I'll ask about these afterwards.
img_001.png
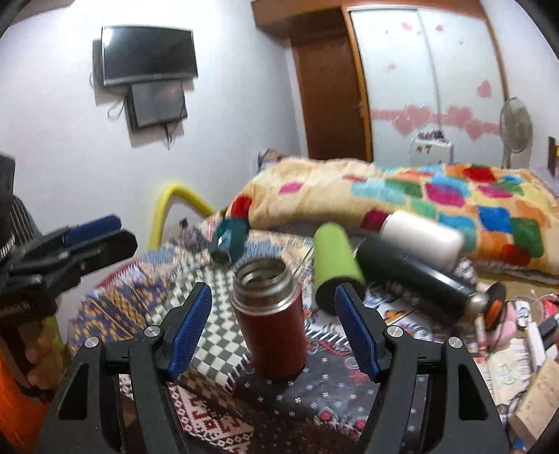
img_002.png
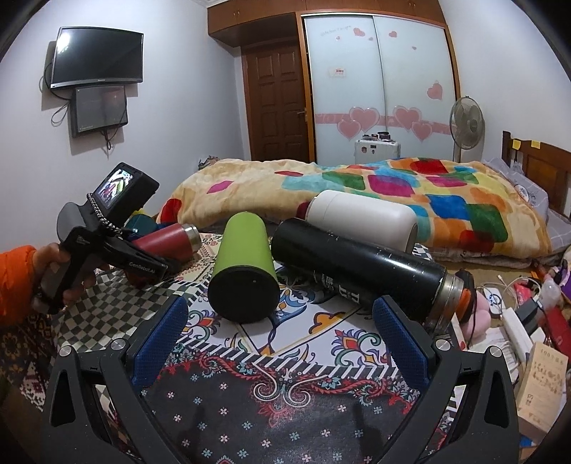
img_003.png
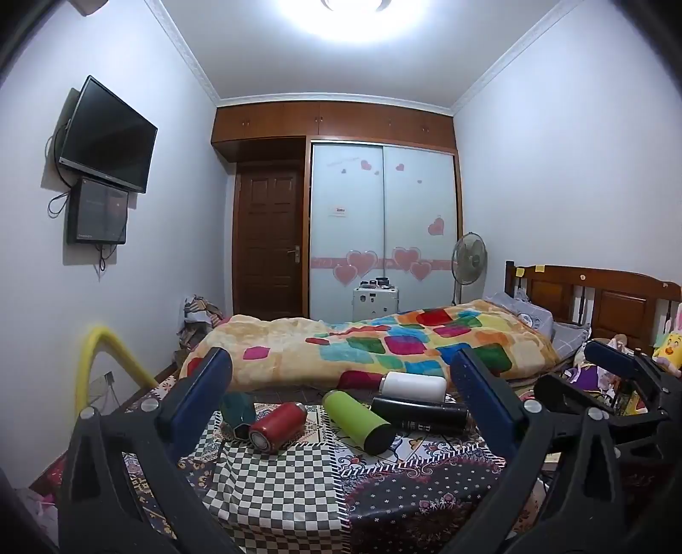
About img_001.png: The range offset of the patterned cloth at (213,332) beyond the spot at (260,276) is 9.7 centimeters.
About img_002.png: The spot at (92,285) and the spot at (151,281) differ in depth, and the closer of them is the spot at (92,285).
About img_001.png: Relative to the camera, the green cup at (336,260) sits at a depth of 28.3 centimeters.
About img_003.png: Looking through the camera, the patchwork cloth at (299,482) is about 29.3 centimeters away.
